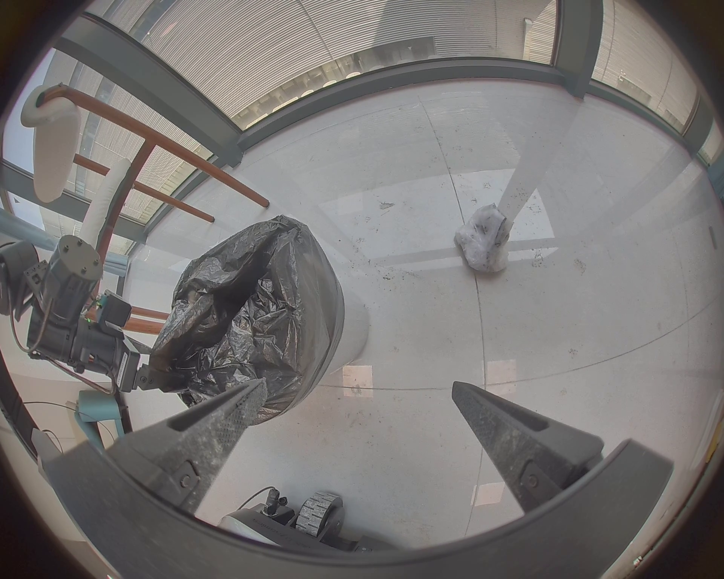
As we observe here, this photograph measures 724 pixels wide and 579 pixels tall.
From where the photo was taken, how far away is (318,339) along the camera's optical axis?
16.4cm

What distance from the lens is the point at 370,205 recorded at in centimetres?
42.5

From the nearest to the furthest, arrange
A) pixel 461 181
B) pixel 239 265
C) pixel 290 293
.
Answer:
1. pixel 290 293
2. pixel 239 265
3. pixel 461 181

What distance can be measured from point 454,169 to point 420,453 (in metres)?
0.602

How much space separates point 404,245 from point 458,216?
0.128 metres

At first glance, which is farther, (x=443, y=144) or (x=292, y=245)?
(x=443, y=144)

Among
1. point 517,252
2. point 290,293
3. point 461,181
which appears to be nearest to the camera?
point 290,293

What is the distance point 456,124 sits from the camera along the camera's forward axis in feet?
1.263

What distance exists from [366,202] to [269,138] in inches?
23.78

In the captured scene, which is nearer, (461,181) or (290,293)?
(290,293)

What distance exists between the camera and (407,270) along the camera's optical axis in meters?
0.376

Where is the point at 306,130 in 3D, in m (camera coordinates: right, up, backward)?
(-0.192, 0.565, -0.559)

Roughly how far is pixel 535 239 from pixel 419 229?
24.2 centimetres

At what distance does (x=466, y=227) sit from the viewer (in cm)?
31.9

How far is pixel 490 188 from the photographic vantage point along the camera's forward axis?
1.120 ft

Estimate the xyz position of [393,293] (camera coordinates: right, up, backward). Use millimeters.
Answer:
(63, -6, -378)

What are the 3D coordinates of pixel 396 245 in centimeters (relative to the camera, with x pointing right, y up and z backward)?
(7.3, 9.3, -39.1)

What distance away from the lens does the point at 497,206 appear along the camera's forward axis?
33.2cm

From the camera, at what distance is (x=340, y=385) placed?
0.382 m

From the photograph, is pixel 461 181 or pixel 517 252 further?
pixel 461 181

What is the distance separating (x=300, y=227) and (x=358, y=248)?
0.240 meters

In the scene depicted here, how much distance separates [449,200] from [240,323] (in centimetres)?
42.6

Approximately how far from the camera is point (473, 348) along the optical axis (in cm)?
31.4
